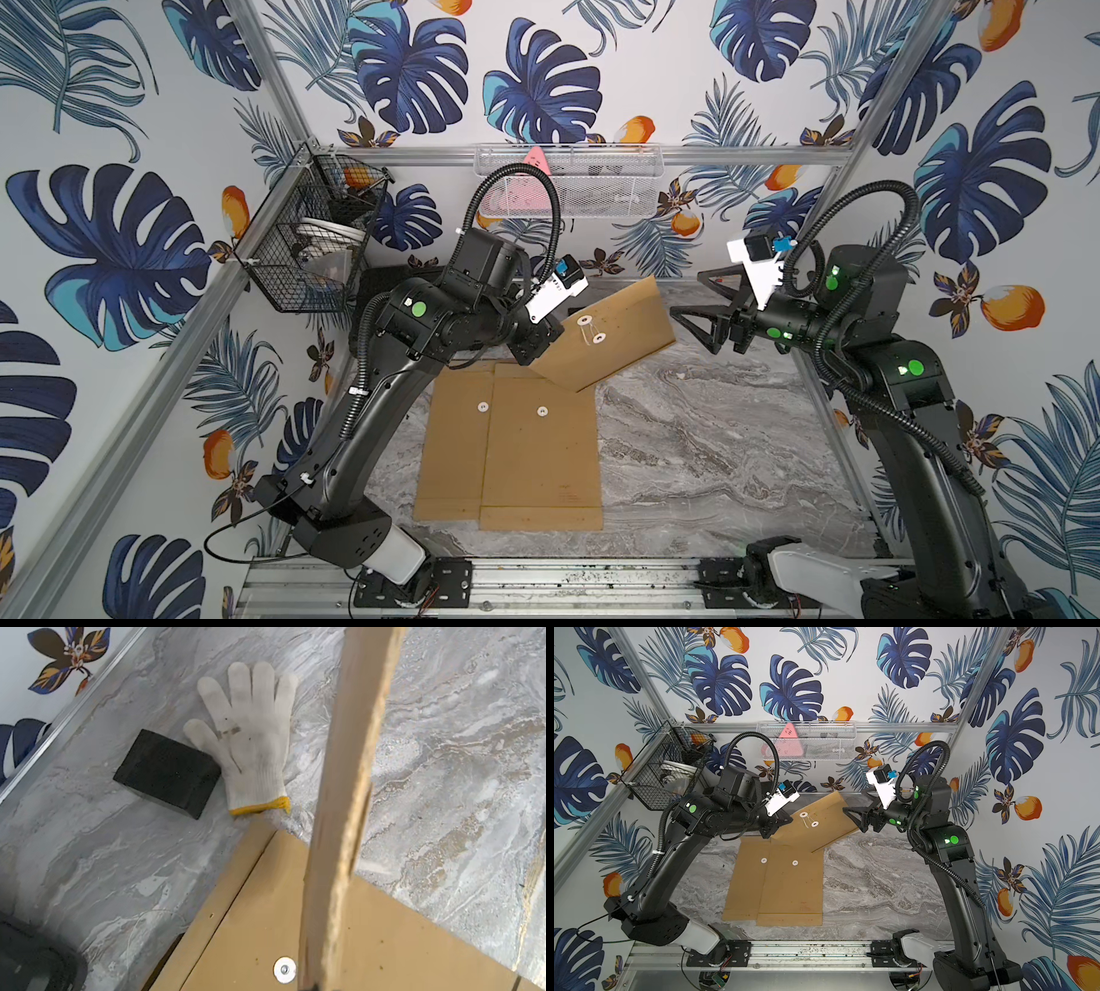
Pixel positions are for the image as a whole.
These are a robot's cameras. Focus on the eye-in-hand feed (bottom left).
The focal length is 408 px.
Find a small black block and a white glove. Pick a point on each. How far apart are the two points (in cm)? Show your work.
Small black block: at (170, 772), depth ~ 48.5 cm
White glove: at (248, 731), depth ~ 53.6 cm
Difference in the image plane ~ 9.8 cm
Depth difference = 53.6 - 48.5 = 5.1 cm
Total distance = sqrt(difference in the image plane**2 + depth difference**2) = sqrt(9.8**2 + 5.1**2) = 11.0 cm
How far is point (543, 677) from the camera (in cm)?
54.7
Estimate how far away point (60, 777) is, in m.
0.535
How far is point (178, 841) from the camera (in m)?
0.496
